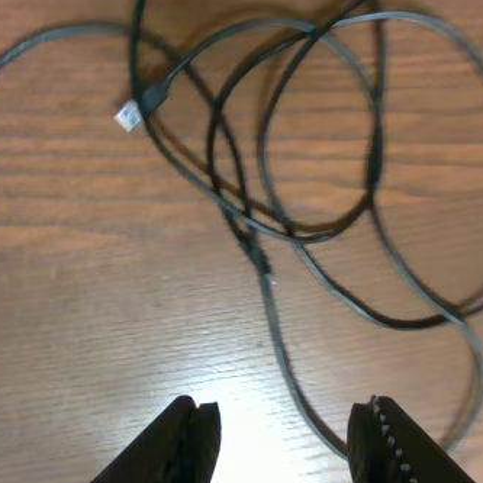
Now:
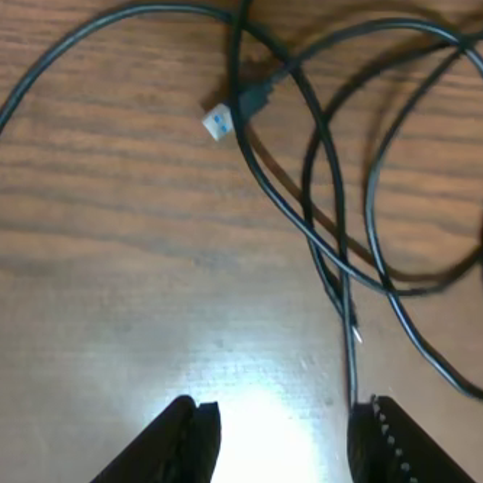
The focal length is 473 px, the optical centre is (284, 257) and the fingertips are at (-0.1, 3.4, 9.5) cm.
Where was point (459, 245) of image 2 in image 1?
[348, 196]
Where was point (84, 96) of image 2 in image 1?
[16, 108]
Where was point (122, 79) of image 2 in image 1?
[46, 91]
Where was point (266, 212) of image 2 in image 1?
[180, 187]
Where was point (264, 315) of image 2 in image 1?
[191, 275]
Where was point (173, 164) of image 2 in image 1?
[97, 156]
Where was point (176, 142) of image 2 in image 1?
[97, 138]
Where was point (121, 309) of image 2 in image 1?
[68, 284]
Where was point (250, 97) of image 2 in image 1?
[151, 94]
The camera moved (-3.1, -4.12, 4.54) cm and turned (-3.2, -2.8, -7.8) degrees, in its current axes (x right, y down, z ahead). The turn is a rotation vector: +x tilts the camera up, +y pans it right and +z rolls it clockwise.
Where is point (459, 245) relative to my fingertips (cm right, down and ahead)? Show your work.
Same point in image 1: (348, 196)
Lens distortion: small
Corrected for the turn = (348, 196) rotated by (3.2, 2.8, 7.8) degrees = (382, 179)
Parallax in x = 382 - 459 = -77 px
Pixels from centre = 382 - 284 = 98 px
Depth = (focal length * move right - pixels from centre * move ahead) / parallax = (473 * (-3.1) - 98 * 4.54) / (-77) = (-1466.3 - 444.92) / (-77) = -1911.22 / (-77) = 24.8 cm
Right of the camera = (x - centre x) * depth / focal length = (459 - 284) * 24.8 / 473 = 9.2 cm
Down from the camera = (y - centre y) * depth / focal length = (245 - 257) * 24.8 / 473 = -0.6 cm
Offset = (right, down, depth) - fingertips = (9.2, -0.6, 24.8) - (-0.1, 3.4, 9.5) = (9.3, -4.0, 15.3) cm
Would the fingertips close on that exact spot? no
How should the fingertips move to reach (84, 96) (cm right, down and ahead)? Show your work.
Same point in image 1: (16, 108)
Lens distortion: small
Corrected for the turn = (16, 108) rotated by (3.2, 2.8, 7.8) degrees = (65, 49)
Parallax in y = 49 - 96 = -47 px
Pixels from centre = 49 - 257 = -208 px
Depth = (focal length * move down - pixels from centre * move ahead) / parallax = (473 * (-4.12) - (-208) * 4.54) / (-47) = (-1948.76 - (-944.32)) / (-47) = -1004.44 / (-47) = 21.4 cm
Right of the camera = (x - centre x) * depth / focal length = (84 - 284) * 21.4 / 473 = -9.0 cm
Down from the camera = (y - centre y) * depth / focal length = (96 - 257) * 21.4 / 473 = -7.3 cm
Offset = (right, down, depth) - fingertips = (-9.0, -7.3, 21.4) - (-0.1, 3.4, 9.5) = (-8.9, -10.7, 11.9) cm
Would the fingertips close on that exact spot? no
